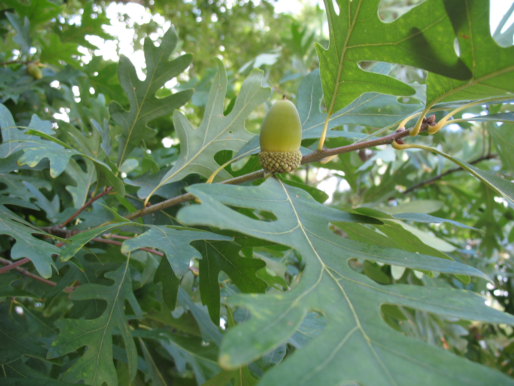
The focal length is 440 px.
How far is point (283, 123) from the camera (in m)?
0.152
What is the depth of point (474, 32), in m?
0.122
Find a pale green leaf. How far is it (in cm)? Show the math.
Position in the image: (148, 91)
Edge pixels: (118, 166), (174, 27)
Apparent size = √((174 − 118)² + (166 − 27)²) = 150 px
Actual size ≈ 6.1 cm
Distance from the camera = focal length × actual size ÷ apparent size = 440 × 6.1 ÷ 150 = 17.9 cm
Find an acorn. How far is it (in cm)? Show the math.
Position in the image: (281, 138)
Edge pixels: (278, 172), (284, 95)
Apparent size = √((284 − 278)² + (172 − 95)²) = 77 px
Actual size ≈ 2.7 cm
Distance from the camera = focal length × actual size ÷ apparent size = 440 × 2.7 ÷ 77 = 15.4 cm
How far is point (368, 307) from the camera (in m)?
0.112
